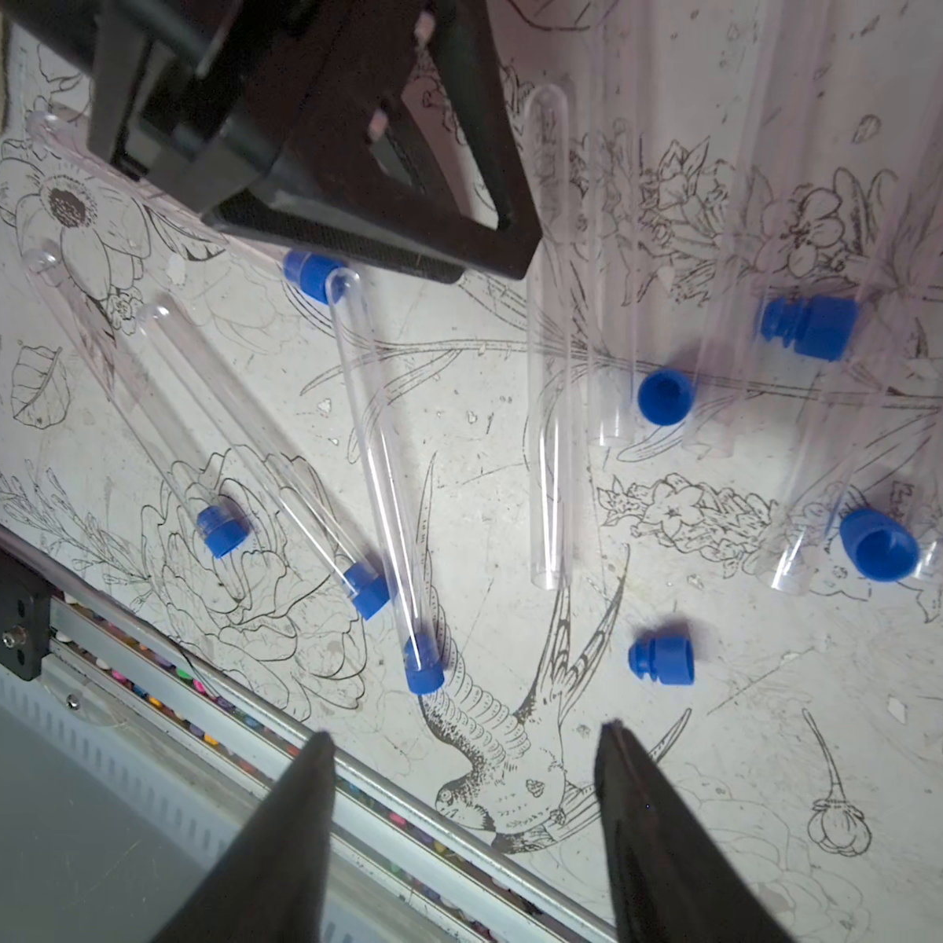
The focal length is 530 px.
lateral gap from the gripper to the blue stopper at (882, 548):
11.3 cm right
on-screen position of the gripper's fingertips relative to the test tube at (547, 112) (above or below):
below
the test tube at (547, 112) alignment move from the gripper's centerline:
2.3 cm right, then 10.5 cm up
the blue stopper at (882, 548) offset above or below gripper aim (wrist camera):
0.3 cm up
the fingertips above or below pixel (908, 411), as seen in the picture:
below
